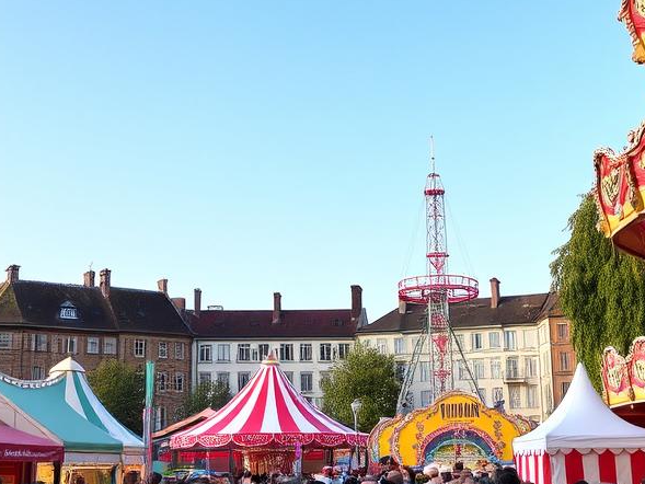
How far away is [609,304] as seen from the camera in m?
28.8

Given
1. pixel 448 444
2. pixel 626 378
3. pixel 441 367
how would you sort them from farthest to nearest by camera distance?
pixel 441 367, pixel 448 444, pixel 626 378

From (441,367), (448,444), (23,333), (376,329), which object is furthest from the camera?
(376,329)

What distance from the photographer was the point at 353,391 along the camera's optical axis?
53229mm

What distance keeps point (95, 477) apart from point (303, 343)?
43.8m

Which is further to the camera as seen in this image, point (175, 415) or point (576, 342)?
point (175, 415)

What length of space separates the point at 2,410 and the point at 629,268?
17.7m

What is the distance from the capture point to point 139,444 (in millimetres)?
24194

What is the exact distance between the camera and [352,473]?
58.1 feet

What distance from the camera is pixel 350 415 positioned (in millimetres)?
52994

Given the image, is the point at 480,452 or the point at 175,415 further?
the point at 175,415

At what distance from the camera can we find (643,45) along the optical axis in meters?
15.4

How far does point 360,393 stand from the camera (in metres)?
53.2

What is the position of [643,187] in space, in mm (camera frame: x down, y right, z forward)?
(-798, 4669, 14293)

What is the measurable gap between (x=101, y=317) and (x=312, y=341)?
54.9 ft

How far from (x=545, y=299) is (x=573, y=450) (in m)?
49.4

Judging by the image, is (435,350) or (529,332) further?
(529,332)

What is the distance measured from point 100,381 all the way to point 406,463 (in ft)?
93.3

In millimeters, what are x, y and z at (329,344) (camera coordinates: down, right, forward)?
(7662, 453, 73259)

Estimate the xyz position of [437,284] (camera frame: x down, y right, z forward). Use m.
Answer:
(1.66, 4.54, 38.77)

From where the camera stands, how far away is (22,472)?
67.1ft

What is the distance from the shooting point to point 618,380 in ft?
74.1

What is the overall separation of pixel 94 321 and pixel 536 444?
4922 centimetres
